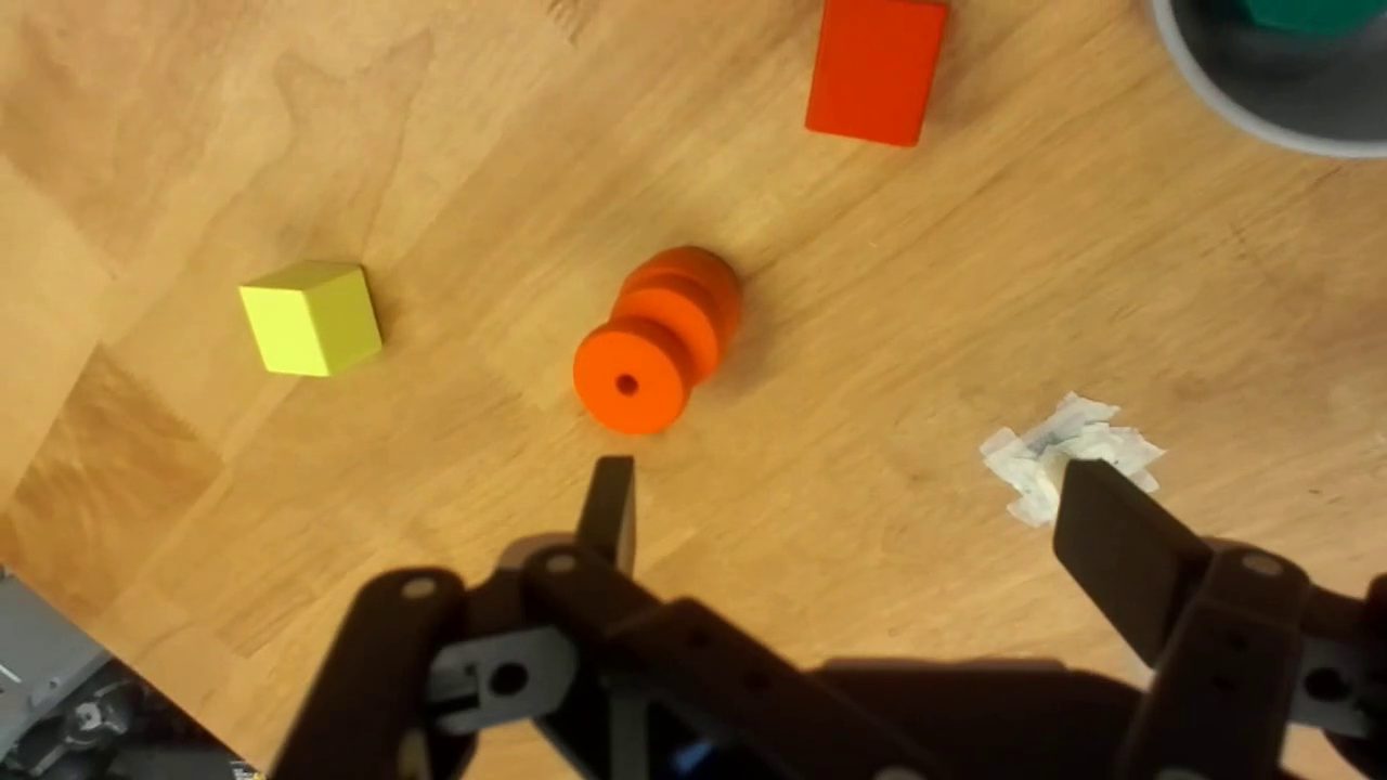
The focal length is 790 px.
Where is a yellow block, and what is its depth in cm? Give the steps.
Location: (310, 322)
Edges: (255, 339), (370, 299)
Size in pixels = sqrt((370 - 255)^2 + (339 - 299)^2) = 122 px
True size: about 4.3 cm
Distance from the camera = focal length * true size / size in pixels = 790 * 4.3 / 122 = 27.8 cm
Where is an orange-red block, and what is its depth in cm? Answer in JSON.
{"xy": [877, 75], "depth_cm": 18.8}
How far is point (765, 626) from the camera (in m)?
0.33
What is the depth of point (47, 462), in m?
0.41
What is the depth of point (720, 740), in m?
0.08
